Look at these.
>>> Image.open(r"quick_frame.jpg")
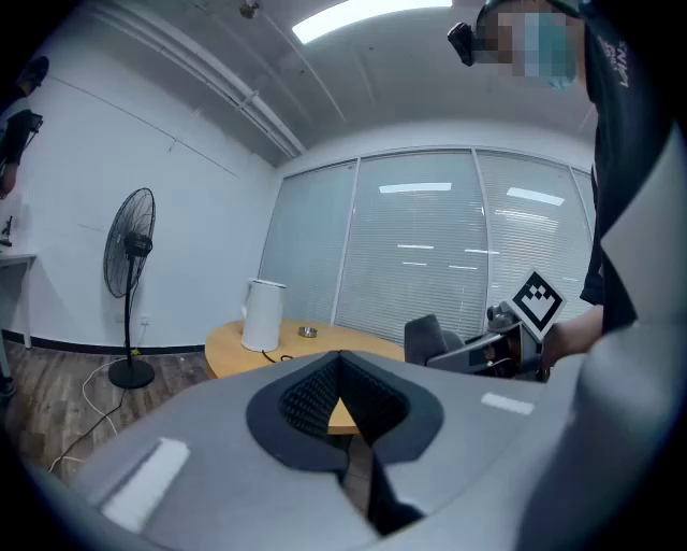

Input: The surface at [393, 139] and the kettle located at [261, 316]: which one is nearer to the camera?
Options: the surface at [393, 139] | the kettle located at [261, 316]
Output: the kettle located at [261, 316]
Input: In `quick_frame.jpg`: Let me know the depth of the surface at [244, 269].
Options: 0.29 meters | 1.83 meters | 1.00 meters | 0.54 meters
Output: 1.83 meters
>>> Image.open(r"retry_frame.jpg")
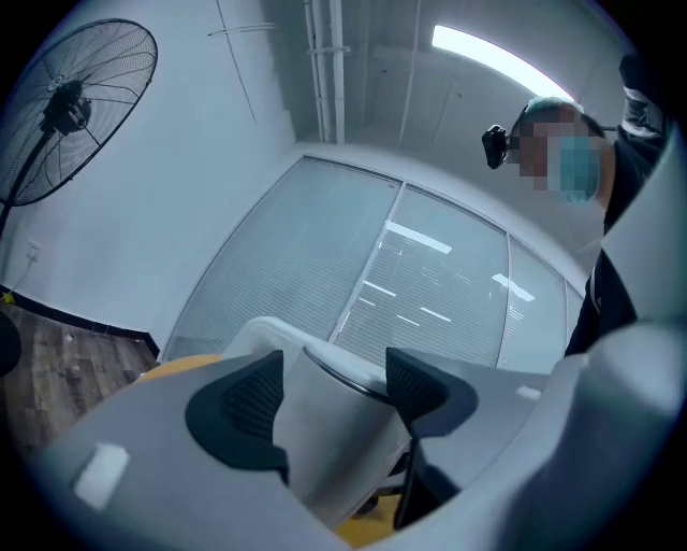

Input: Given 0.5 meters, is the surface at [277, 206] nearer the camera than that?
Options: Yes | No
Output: No
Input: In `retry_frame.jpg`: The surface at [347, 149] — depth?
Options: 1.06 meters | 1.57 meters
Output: 1.57 meters
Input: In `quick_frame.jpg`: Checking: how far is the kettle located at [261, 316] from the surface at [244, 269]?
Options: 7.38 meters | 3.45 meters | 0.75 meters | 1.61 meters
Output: 1.61 meters
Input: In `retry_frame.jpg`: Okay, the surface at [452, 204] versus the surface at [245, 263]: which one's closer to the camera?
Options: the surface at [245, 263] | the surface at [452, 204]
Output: the surface at [245, 263]
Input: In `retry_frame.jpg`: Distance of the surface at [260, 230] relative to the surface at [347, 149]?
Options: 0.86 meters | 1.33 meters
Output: 1.33 meters
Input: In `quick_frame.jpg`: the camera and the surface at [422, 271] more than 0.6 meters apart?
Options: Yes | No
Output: Yes
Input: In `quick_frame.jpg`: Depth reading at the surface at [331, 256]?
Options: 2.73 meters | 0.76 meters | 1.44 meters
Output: 1.44 meters
